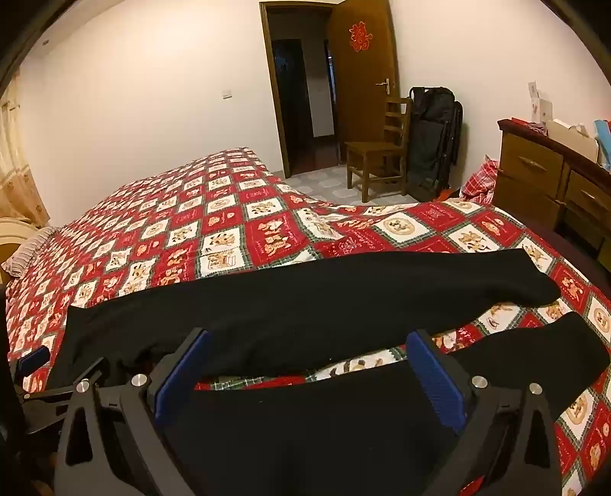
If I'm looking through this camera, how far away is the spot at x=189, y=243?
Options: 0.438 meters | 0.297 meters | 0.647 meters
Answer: 0.438 meters
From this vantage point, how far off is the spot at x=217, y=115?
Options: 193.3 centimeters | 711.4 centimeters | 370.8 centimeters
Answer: 193.3 centimeters
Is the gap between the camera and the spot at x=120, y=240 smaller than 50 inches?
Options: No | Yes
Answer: Yes
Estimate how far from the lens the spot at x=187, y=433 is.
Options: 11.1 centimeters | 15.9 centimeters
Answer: 15.9 centimeters
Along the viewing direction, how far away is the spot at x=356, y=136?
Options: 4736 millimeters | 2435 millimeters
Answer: 2435 millimeters
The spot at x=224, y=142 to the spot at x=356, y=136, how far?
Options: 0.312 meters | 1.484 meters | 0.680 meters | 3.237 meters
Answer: 1.484 meters
